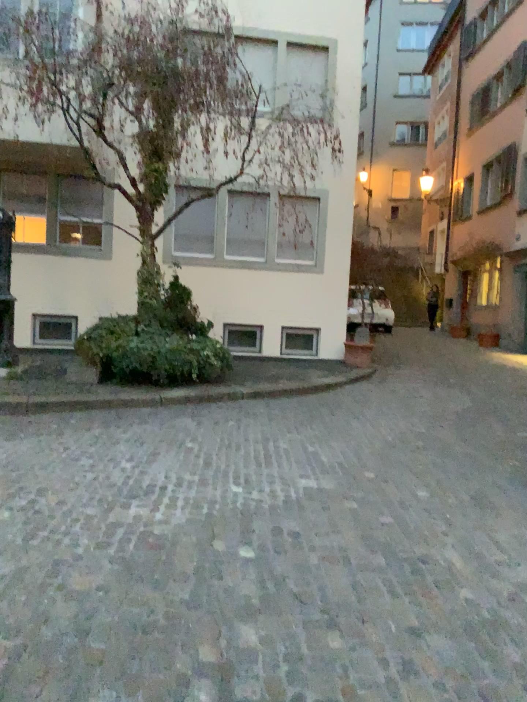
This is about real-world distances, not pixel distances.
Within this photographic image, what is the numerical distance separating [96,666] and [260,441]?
3.03 meters

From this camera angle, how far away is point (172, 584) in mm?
2572

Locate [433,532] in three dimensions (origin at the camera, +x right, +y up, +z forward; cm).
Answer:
(99, -109, 336)

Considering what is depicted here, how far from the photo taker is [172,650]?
2.09m

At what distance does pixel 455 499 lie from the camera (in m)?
3.94

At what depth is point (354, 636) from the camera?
2260 mm

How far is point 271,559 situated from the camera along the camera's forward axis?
113 inches

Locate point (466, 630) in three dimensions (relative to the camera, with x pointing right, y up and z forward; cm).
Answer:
(83, -117, 236)

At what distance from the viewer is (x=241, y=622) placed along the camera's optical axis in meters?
2.31

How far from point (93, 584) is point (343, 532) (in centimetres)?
141

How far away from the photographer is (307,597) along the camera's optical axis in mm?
2525

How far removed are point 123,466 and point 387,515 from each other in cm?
184

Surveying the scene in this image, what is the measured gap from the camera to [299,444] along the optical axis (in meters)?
4.88

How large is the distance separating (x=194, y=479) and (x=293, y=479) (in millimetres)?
687

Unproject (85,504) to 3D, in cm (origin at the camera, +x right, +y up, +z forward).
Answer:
(-105, -96, 344)

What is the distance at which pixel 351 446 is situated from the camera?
486 centimetres
